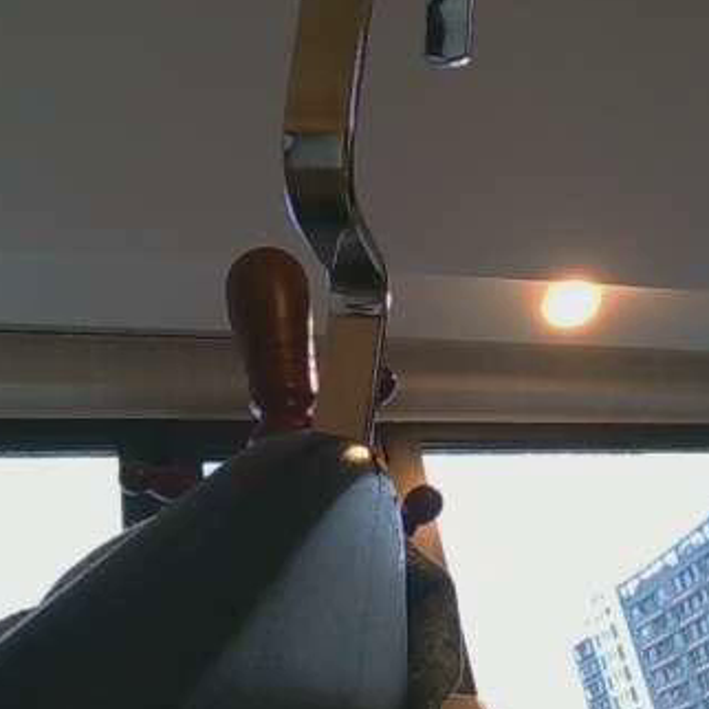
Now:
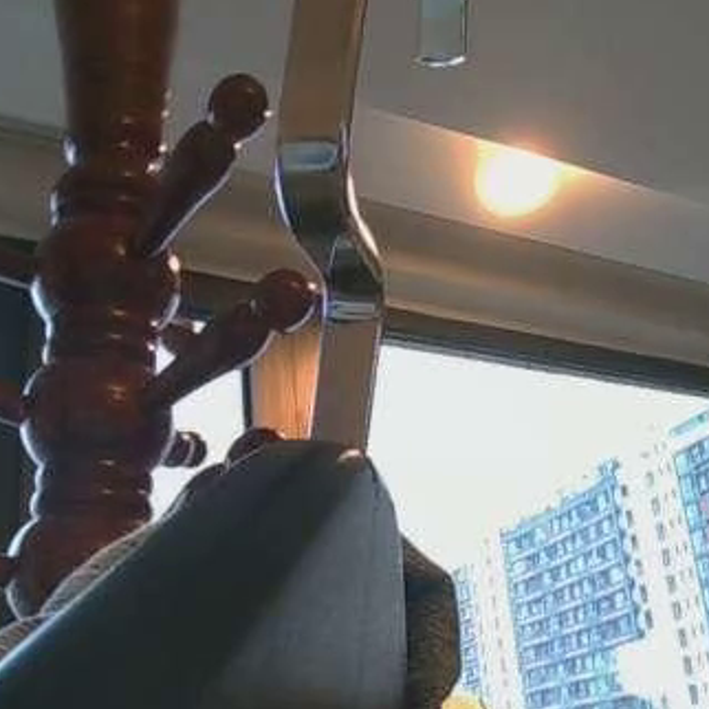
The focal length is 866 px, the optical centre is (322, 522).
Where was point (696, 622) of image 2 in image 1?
out of view
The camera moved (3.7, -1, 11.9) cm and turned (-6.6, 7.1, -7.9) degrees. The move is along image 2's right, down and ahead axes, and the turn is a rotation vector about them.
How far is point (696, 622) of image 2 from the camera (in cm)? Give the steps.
Same point in image 1: out of view, so can't triangulate
Estimated depth ≈ 204.4 cm
